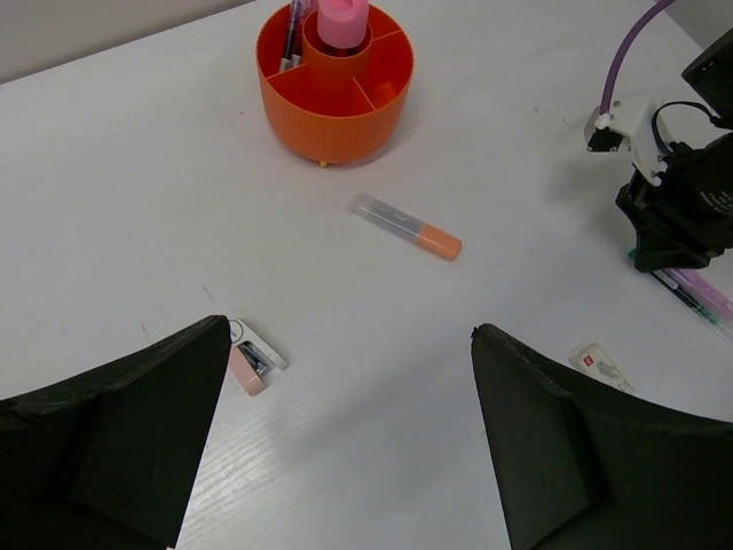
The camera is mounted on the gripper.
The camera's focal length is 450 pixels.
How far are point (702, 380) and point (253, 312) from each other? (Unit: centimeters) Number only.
45.8

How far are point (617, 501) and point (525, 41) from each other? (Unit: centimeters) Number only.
65.0

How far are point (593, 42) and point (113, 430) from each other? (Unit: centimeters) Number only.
71.7

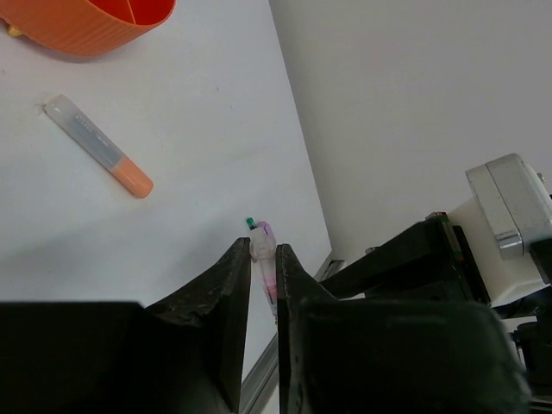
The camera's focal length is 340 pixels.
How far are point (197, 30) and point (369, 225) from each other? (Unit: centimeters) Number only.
59.0

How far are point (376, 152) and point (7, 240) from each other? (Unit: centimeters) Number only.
71.3

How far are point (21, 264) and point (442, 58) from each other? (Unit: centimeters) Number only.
75.8

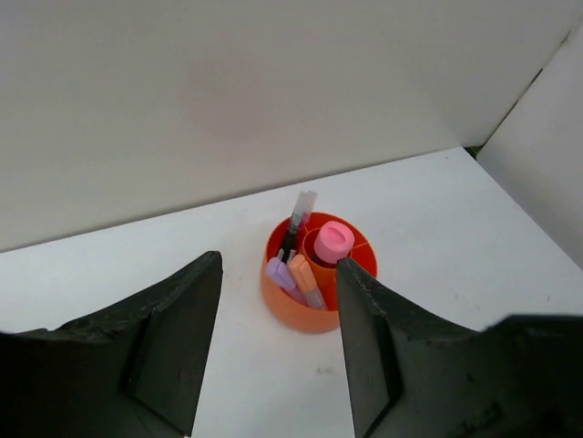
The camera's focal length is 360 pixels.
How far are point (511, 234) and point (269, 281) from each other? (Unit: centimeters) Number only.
52.4

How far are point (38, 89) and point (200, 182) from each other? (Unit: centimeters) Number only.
24.5

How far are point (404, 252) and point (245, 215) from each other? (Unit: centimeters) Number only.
27.8

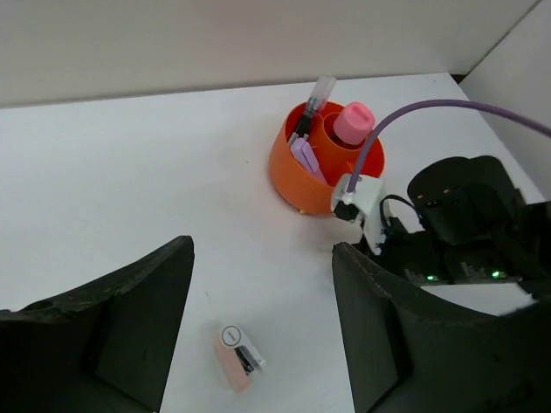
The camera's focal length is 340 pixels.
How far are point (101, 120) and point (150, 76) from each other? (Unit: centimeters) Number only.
9.4

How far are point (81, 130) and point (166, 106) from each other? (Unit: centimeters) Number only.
12.3

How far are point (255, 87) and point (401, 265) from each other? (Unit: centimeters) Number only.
40.0

